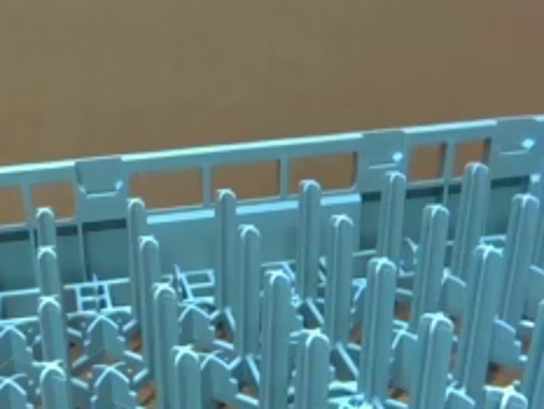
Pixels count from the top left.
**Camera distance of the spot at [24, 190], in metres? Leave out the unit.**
0.440

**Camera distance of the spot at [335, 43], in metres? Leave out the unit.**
0.602

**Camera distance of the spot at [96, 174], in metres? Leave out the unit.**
0.454

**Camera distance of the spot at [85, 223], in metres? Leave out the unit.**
0.457

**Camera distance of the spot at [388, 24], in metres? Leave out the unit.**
0.605

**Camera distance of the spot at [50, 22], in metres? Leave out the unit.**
0.551

